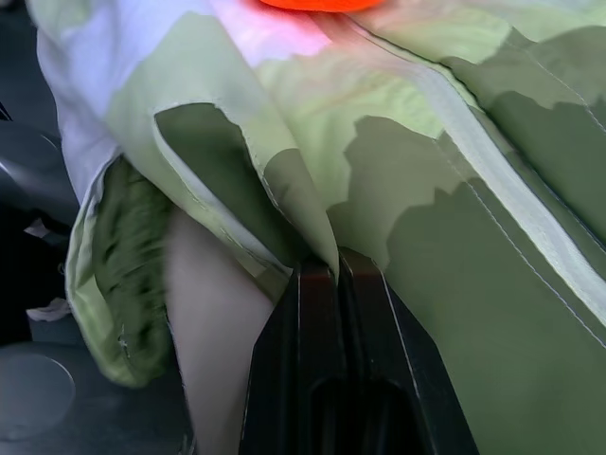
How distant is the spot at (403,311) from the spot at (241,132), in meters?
0.058 m.
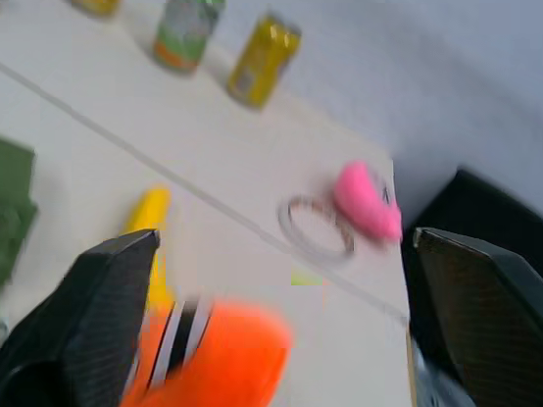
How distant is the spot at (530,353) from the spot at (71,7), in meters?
0.581 m.
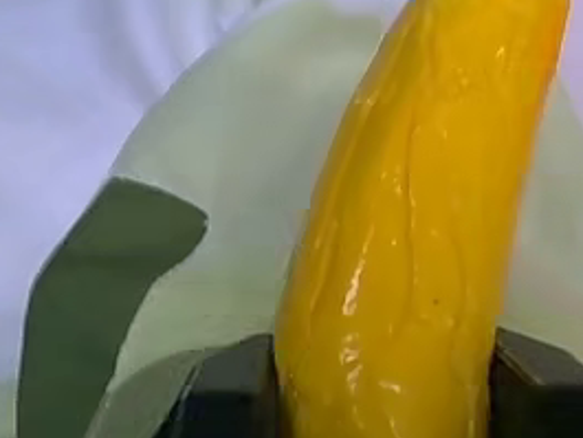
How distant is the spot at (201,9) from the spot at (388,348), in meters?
0.166 m.
